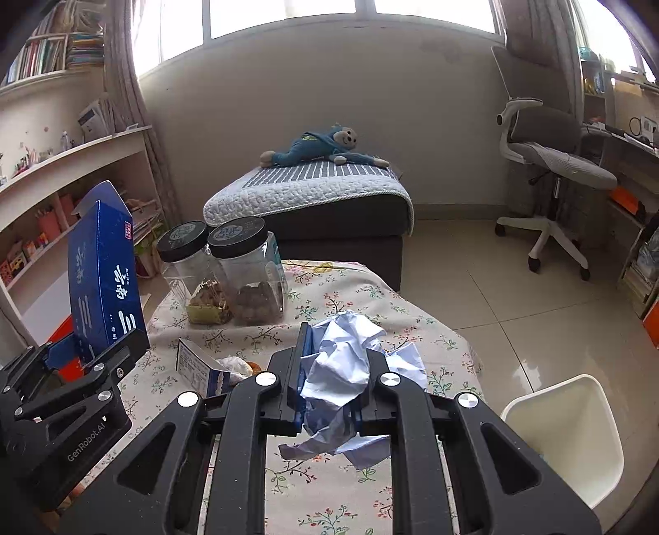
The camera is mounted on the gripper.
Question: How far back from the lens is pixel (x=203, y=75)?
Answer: 853 mm

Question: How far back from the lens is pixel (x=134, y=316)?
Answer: 128 mm

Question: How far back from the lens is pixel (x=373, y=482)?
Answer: 193 mm

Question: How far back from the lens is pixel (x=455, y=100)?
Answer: 913 mm

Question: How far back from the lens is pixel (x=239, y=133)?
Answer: 1043 mm

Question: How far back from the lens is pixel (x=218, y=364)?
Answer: 292 mm

